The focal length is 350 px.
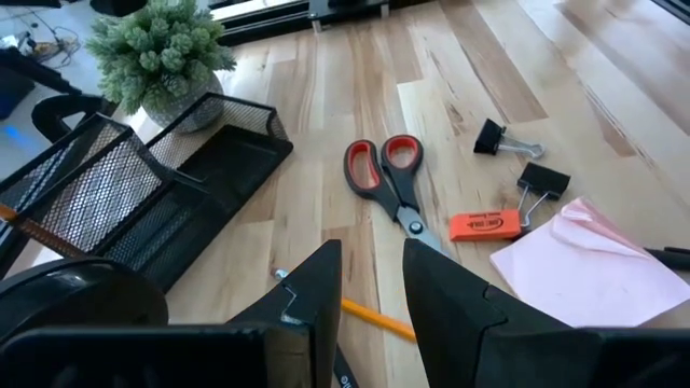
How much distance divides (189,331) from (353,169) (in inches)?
11.84

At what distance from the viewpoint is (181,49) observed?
34.9cm

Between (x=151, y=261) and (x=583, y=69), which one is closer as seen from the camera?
(x=151, y=261)

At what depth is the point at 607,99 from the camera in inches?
12.83

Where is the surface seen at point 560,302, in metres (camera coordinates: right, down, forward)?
(0.130, 0.064, 0.211)

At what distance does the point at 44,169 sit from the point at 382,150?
280 millimetres

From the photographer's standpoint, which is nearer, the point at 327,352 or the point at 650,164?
the point at 327,352

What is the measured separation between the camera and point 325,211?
309 mm

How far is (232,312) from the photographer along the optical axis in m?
0.266

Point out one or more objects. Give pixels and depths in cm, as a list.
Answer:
- pencil [377, 319]: 23.6 cm

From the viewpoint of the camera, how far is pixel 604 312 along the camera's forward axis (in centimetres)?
19.9

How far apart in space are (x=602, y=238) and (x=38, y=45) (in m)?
4.496

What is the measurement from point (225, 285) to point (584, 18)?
497 mm

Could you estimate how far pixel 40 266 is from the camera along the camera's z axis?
180mm

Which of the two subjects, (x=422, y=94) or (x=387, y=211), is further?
(x=422, y=94)

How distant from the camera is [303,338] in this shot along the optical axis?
0.051 metres

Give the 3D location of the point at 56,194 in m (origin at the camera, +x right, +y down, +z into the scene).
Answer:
(-0.215, -0.002, 0.256)

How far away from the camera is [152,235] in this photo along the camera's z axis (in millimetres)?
306
